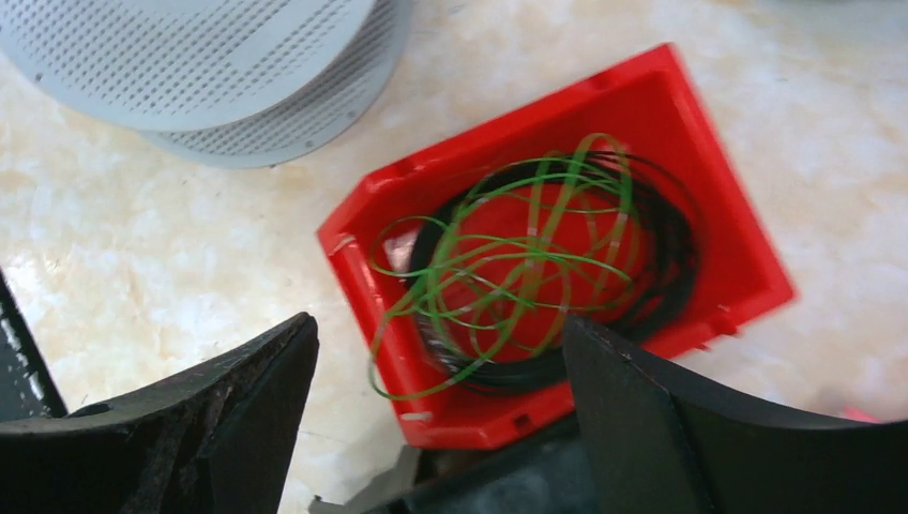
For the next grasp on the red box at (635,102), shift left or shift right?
Right.
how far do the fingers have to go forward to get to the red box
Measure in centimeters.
About 10.8 centimeters.
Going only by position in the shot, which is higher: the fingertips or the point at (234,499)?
The fingertips.
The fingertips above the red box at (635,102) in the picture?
No.
